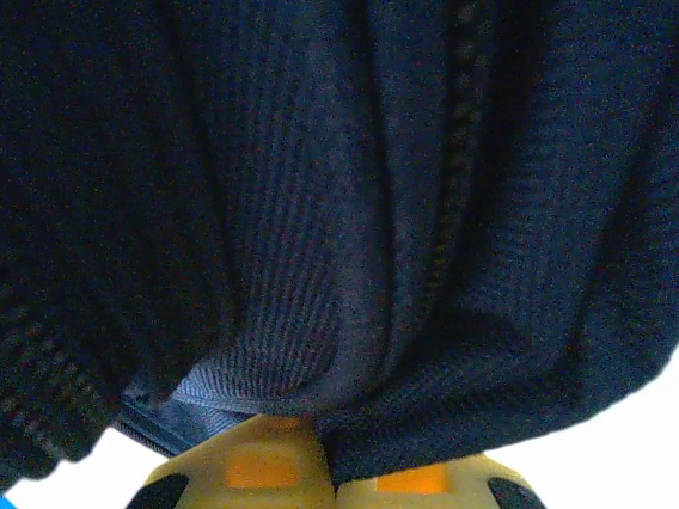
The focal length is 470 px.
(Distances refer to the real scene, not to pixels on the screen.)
* **the spot at x=557, y=486 to the spot at x=336, y=409 straight line:** 15 cm.
* **the spot at x=658, y=404 depth estimate:** 13 cm.
* **depth of the spot at x=557, y=486:** 17 cm.
* **the spot at x=210, y=480 ↔ the spot at x=658, y=404 distance:** 13 cm.
* **shallower of the spot at x=494, y=479 and the spot at x=52, y=502:** The spot at x=494, y=479.
